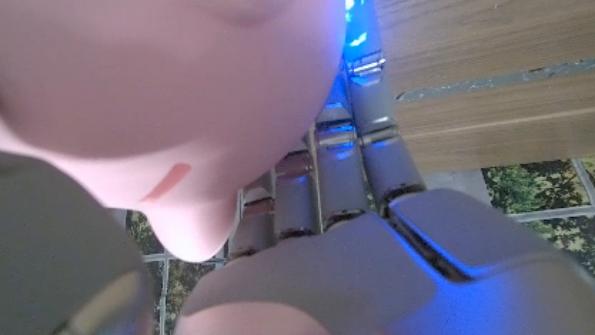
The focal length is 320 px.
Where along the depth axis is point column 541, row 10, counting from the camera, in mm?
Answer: Depth: 226 mm.
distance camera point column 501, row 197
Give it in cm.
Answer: 53.0 cm.
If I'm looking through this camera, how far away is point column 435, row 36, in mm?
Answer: 243 mm.
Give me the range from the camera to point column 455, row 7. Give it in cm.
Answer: 21.8 cm.
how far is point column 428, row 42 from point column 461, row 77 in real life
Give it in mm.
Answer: Around 68 mm.
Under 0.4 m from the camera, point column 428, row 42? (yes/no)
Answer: Yes.
